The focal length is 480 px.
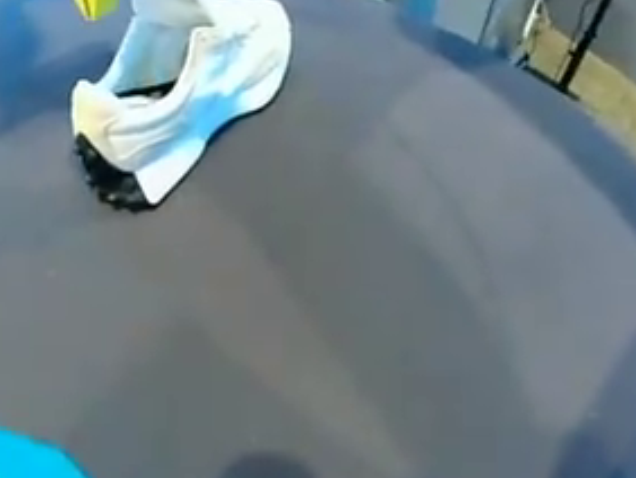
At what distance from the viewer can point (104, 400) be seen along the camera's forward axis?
0.313m

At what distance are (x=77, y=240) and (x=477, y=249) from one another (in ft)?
1.149

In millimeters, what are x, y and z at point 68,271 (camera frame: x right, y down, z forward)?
(-213, 21, 371)

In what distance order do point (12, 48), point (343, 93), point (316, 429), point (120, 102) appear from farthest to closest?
point (12, 48), point (343, 93), point (120, 102), point (316, 429)

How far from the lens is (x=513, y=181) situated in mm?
446

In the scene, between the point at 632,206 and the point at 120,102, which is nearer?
the point at 120,102

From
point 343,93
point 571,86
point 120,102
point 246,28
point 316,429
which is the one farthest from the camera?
point 571,86

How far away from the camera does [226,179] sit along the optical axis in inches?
16.83

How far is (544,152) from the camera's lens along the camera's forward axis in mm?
473

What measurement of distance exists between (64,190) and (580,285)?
0.493 meters

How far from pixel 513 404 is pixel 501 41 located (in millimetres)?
869

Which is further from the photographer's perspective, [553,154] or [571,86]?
[571,86]

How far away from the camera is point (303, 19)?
580 millimetres

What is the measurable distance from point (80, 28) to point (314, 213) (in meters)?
0.479

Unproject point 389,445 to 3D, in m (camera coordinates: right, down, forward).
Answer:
(0.052, 0.141, 0.307)

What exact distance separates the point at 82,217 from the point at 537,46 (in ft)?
7.222

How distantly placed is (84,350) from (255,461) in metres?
0.161

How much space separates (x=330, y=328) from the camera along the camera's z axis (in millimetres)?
353

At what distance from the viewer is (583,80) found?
1847 millimetres

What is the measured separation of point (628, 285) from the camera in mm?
393

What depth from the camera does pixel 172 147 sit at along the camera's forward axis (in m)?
0.402

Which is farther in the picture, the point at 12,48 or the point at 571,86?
the point at 571,86

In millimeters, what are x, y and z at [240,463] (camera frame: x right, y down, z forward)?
(-52, 152, 295)
